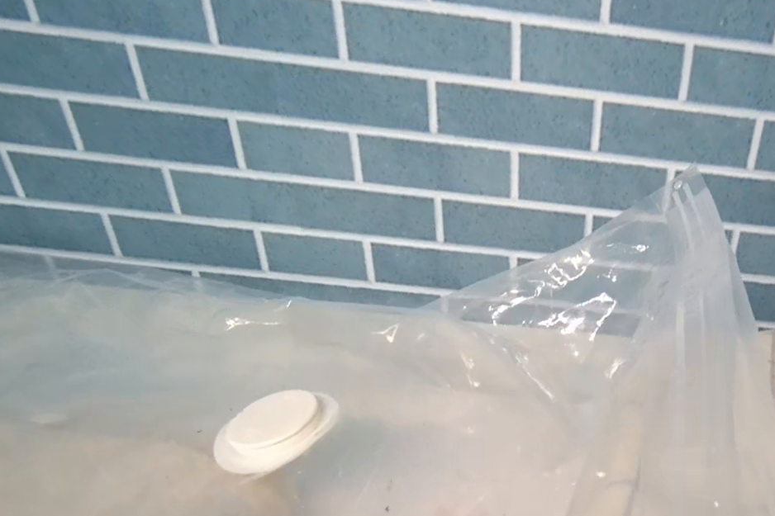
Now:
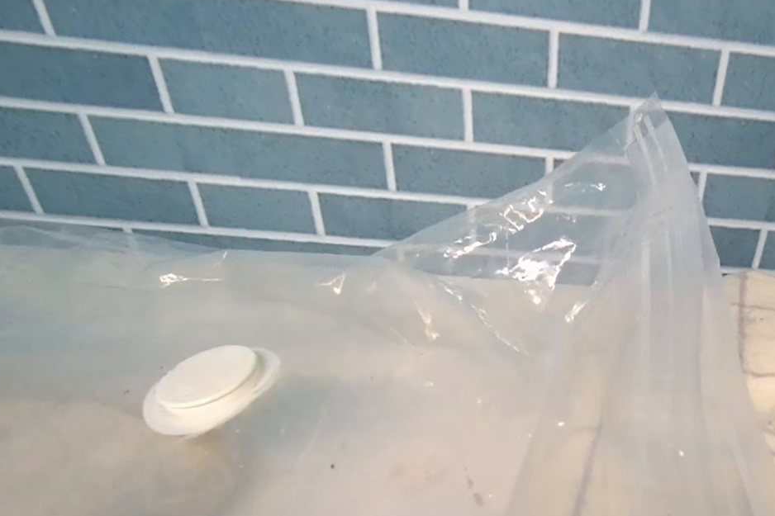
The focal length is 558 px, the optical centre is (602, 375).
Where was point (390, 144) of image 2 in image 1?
[441, 200]
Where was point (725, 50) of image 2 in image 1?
[759, 119]
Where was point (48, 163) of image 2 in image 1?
[130, 211]
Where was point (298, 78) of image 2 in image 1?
[361, 139]
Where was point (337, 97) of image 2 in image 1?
[395, 157]
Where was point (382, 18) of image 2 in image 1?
[441, 87]
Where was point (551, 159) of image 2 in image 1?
[591, 216]
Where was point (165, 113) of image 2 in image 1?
[239, 169]
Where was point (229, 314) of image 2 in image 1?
[286, 356]
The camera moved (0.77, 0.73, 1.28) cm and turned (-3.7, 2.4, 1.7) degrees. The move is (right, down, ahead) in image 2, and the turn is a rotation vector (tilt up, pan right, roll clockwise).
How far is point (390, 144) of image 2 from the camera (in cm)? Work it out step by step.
In image 1: (441, 200)
Lens distortion: small, but non-square pixels can throw off triangulation
Estimated depth: about 43.1 cm
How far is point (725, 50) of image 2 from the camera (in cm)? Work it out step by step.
In image 1: (759, 119)
Lens distortion: small, but non-square pixels can throw off triangulation
Estimated depth: about 41.0 cm
